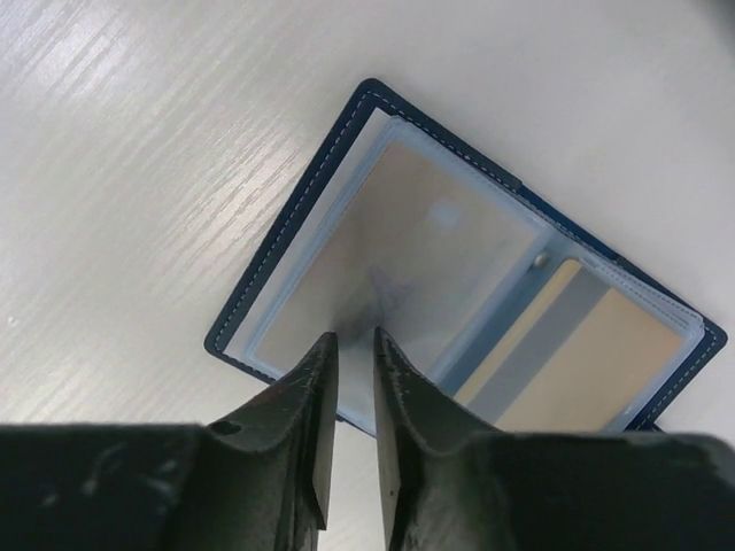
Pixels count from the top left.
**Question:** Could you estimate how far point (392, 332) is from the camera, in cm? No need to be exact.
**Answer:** 15 cm

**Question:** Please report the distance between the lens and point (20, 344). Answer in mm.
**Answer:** 152 mm

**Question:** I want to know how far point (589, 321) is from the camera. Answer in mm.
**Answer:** 155 mm

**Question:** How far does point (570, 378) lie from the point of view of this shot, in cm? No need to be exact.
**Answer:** 16 cm

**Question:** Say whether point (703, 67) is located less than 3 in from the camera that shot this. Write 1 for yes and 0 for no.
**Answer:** 0

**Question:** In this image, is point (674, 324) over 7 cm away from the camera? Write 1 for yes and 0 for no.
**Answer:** 1

